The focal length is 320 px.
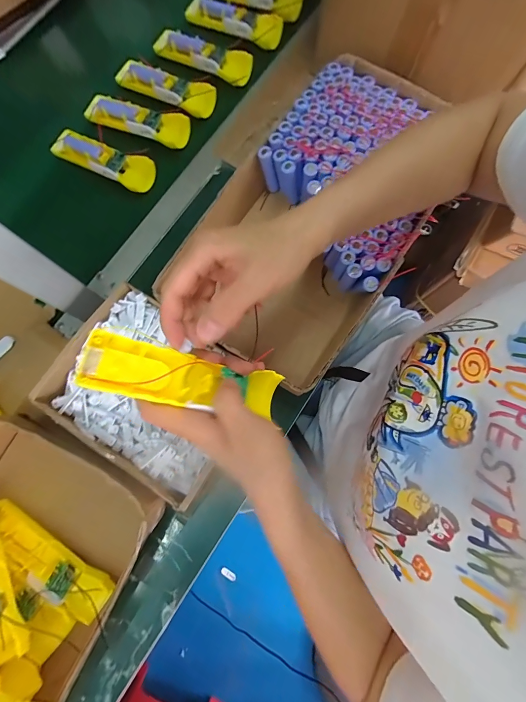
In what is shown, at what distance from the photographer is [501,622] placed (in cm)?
16.2

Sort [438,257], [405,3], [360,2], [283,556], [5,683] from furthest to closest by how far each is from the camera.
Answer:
[438,257] → [360,2] → [405,3] → [5,683] → [283,556]

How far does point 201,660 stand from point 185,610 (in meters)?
0.145

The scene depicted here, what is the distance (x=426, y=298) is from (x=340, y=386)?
539 mm

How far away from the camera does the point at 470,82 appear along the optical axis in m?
0.425

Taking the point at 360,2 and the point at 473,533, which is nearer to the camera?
the point at 473,533

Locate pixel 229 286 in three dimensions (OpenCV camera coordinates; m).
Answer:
(-0.024, -0.045, 0.223)

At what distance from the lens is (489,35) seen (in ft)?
1.241

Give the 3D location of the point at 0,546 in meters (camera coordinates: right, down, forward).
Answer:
(-0.275, 0.205, 0.336)

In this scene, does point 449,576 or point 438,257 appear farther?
point 438,257

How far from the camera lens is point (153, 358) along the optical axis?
0.824ft

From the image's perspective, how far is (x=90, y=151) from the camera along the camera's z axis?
1.517 ft

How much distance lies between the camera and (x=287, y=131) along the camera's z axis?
414 mm

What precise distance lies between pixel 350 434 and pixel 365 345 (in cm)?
22.8

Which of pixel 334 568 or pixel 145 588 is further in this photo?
pixel 145 588

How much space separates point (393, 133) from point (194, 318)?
360mm

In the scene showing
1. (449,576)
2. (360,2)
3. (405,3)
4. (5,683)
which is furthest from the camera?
(360,2)

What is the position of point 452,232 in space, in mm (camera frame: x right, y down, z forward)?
(539, -337, 912)

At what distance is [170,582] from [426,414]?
35.4 cm

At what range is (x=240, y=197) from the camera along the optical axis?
0.414 meters

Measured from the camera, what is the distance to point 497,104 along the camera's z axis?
0.277 metres

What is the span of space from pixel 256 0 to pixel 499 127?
471mm

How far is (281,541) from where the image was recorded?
0.260 metres
